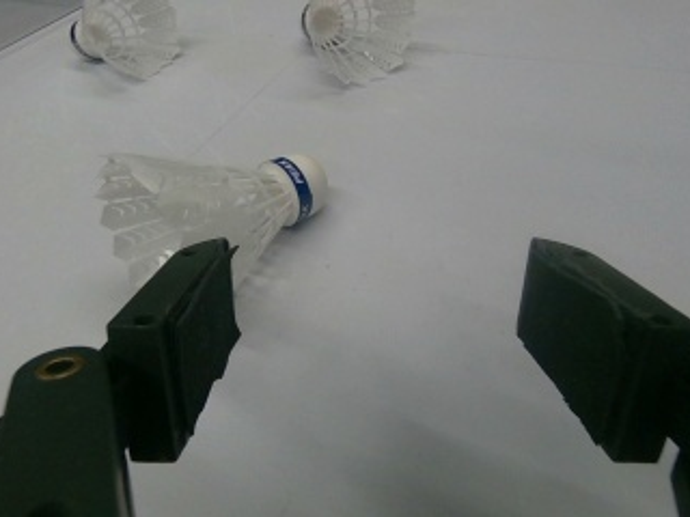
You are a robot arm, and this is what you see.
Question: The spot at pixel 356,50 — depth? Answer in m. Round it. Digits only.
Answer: 0.28

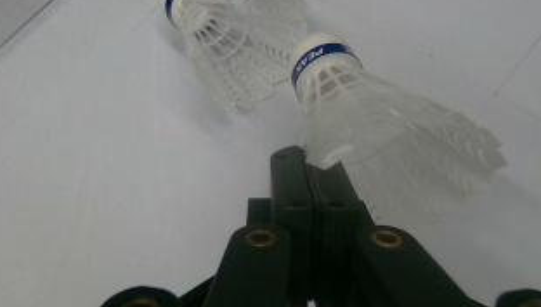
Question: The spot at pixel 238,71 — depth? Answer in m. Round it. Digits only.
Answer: 0.20

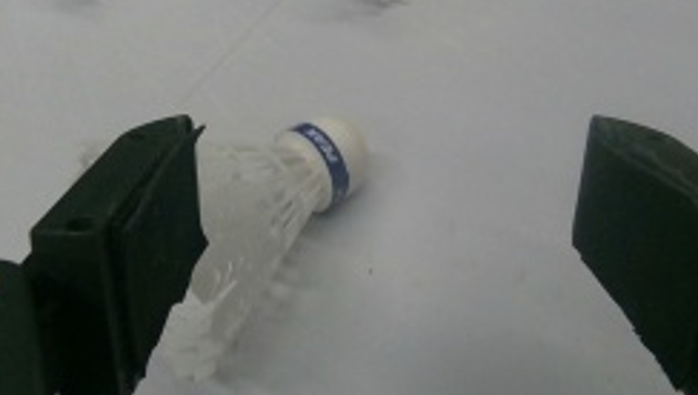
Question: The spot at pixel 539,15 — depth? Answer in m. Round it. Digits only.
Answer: 0.24

